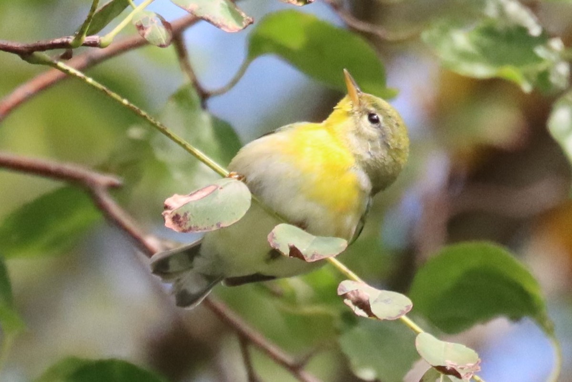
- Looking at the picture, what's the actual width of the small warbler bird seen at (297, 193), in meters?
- The small warbler bird seen at (297, 193) measures 0.048 m across.
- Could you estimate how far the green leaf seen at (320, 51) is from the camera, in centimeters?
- The distance between the lens and the green leaf seen at (320, 51) is 41.1 cm.
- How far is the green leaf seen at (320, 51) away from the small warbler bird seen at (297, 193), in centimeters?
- The real-world distance between the green leaf seen at (320, 51) and the small warbler bird seen at (297, 193) is approximately 5.5 cm.
